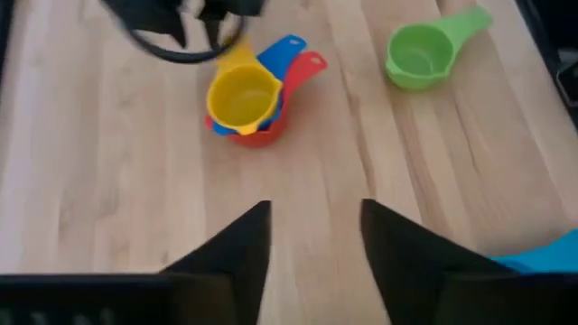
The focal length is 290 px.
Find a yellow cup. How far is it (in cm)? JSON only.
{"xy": [246, 86], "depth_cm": 33.7}
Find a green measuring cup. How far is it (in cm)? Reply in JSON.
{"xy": [426, 43], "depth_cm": 34.1}
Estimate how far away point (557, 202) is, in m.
0.294
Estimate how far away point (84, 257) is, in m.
0.339
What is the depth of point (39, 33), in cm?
45.2
